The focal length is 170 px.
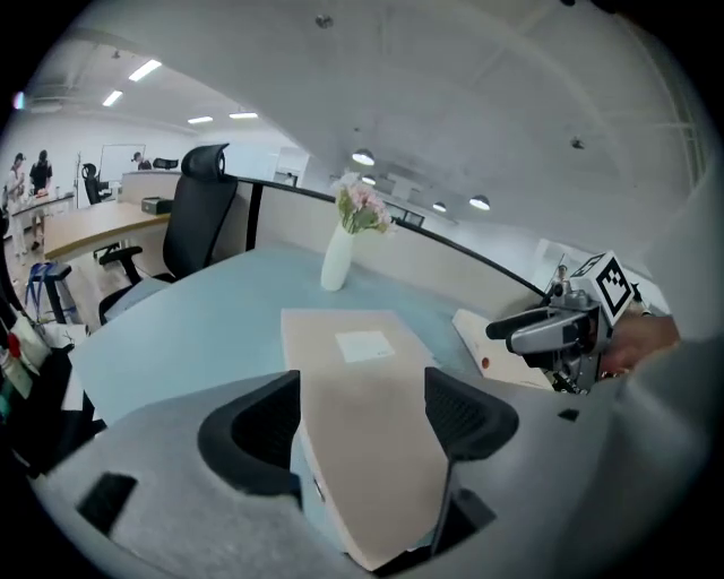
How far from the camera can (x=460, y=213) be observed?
5770 millimetres

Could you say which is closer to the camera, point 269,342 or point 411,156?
point 269,342

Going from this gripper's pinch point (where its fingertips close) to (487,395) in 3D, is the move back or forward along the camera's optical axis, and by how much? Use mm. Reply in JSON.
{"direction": "back", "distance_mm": 63}

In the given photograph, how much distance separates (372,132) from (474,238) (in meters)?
4.732

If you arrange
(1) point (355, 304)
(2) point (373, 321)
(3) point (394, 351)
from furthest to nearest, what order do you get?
(1) point (355, 304), (2) point (373, 321), (3) point (394, 351)

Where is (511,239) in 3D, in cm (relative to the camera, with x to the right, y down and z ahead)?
(413.0, -130.5, 365.2)

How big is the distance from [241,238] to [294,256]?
38.0 centimetres

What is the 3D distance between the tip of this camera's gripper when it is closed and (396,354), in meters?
0.165

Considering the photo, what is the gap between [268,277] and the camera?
17.17 inches

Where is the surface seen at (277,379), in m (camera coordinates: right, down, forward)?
(-0.039, 0.044, 0.071)

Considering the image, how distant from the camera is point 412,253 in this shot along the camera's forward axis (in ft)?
2.399

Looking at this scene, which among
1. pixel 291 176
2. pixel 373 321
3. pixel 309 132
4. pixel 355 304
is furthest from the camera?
pixel 291 176

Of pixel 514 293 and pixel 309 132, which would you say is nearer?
pixel 514 293

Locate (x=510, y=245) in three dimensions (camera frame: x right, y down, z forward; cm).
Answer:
(410.1, -112.1, 369.4)

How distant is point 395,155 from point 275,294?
6.182m

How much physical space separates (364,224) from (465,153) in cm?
500.6

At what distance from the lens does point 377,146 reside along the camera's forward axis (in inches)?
174.91

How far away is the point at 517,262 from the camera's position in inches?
135.49

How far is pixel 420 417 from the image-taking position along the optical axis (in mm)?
170

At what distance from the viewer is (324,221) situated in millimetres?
701

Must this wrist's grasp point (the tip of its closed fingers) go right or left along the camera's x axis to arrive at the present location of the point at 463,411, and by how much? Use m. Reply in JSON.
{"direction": "right", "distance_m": 0.033}

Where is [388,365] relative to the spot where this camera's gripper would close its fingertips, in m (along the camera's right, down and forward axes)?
(0.033, 0.061, 0.122)

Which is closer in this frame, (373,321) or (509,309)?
(373,321)

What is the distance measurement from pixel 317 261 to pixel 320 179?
21.311 ft

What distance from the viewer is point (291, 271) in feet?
1.664

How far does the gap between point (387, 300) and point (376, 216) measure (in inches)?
11.04

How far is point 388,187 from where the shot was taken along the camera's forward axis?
623.8cm
